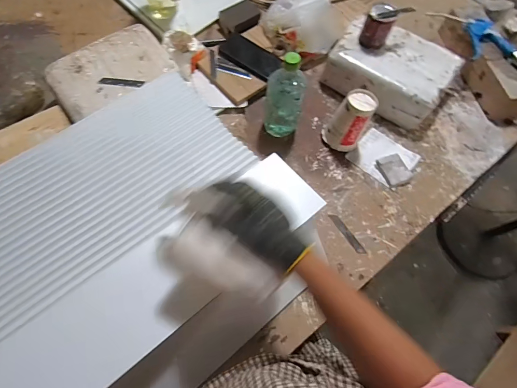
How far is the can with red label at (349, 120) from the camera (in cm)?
69.4
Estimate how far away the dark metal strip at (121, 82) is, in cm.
68.8
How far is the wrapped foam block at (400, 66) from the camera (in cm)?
77.6
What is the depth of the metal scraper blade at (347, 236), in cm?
64.7
